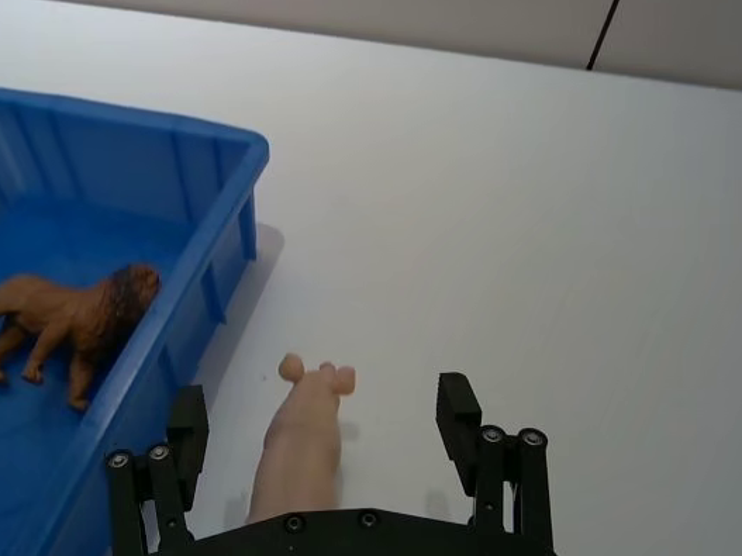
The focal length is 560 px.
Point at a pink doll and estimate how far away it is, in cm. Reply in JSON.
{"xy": [306, 430], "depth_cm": 19.9}
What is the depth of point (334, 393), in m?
0.219
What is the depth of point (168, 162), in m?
0.299
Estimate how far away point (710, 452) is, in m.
0.248
